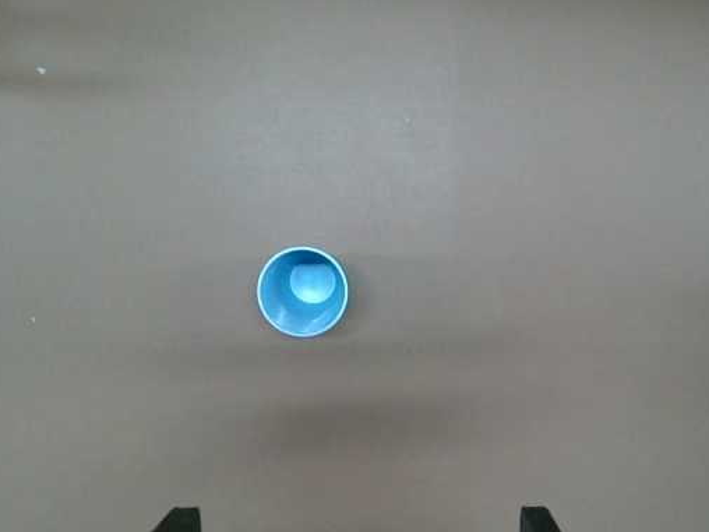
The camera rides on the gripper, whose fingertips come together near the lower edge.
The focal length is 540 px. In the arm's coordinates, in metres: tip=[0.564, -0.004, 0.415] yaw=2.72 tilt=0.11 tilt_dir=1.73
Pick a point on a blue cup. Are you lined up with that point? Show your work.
Blue cup: at (303, 286)
Where the gripper would land: (361, 300)
Offset right in the picture: about -0.061 m
Offset up in the picture: about 0.018 m
Picture right, in the arm's axes = (cos(yaw), sin(yaw)) = (cos(2.72), sin(2.72)) = (-0.912, 0.409)
Picture up, in the arm's axes = (-sin(yaw), cos(yaw)) = (-0.409, -0.912)
Move = offset right * picture right + offset up * picture up = -0.061 * (-0.912, 0.409) + 0.018 * (-0.409, -0.912) = (0.048, -0.041) m
Goal = tip + move = (0.564, -0.004) + (0.048, -0.041) = (0.612, -0.045) m
Distance to move = sqrt(0.048^2 + (-0.041)^2) = 0.063 m
Lined up (within 0.02 m)? 0.063 >= 0.02, so no
